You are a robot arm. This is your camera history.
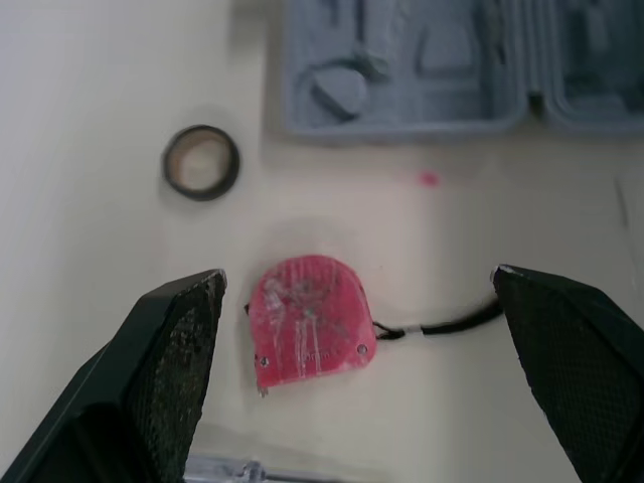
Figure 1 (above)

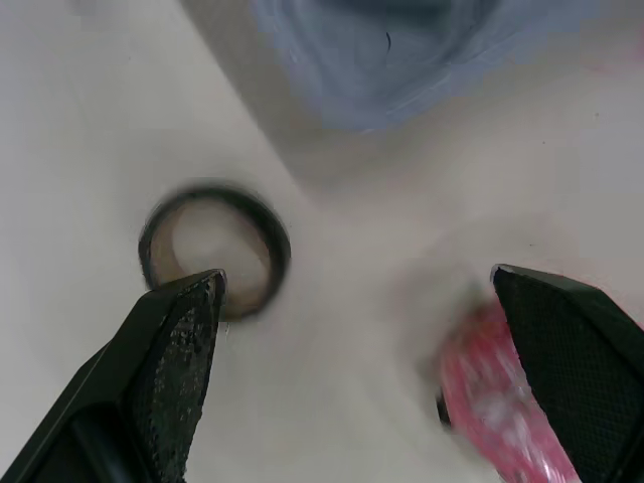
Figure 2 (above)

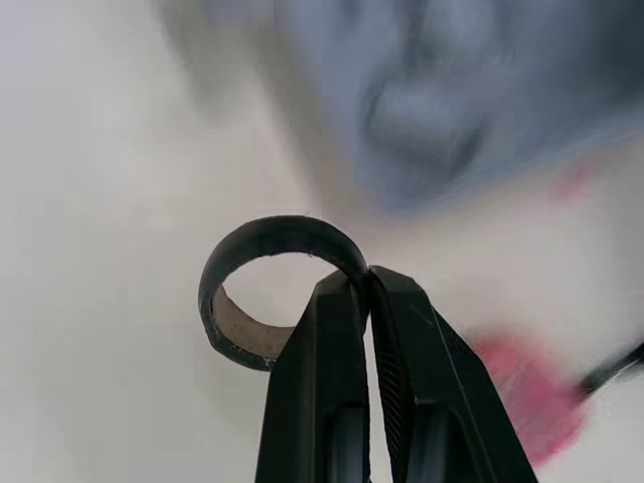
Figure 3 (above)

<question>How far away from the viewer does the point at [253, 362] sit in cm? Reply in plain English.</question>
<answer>Roughly 9.5 cm from the viewpoint.</answer>
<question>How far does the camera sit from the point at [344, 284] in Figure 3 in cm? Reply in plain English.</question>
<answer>Roughly 8.7 cm from the viewpoint.</answer>
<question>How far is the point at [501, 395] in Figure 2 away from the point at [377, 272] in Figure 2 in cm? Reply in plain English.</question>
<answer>Estimated: 4.4 cm.</answer>
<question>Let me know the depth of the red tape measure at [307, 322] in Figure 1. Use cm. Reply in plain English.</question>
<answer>17.6 cm or so.</answer>
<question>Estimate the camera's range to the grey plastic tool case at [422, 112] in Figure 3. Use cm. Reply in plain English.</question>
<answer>About 13.3 cm from the camera.</answer>
